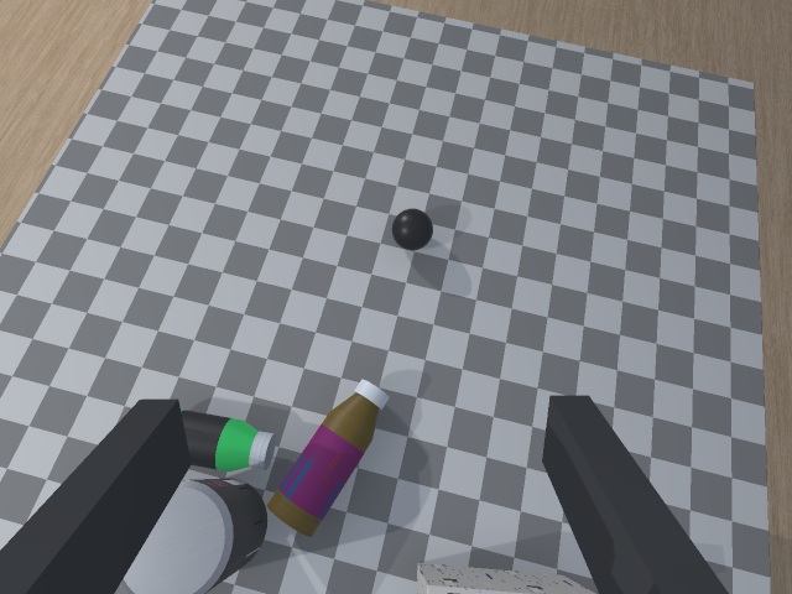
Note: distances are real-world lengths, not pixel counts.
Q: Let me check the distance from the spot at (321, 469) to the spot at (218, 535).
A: approx. 94 mm
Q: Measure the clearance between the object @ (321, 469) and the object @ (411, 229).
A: approx. 141 mm
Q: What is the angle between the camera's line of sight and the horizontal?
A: approx. 69°
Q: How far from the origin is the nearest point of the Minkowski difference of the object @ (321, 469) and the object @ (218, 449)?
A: approx. 18 mm
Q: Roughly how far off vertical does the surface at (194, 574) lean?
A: approx. 90°
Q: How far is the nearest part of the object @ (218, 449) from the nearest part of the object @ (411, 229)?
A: approx. 216 mm
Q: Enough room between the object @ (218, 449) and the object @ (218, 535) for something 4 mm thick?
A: yes
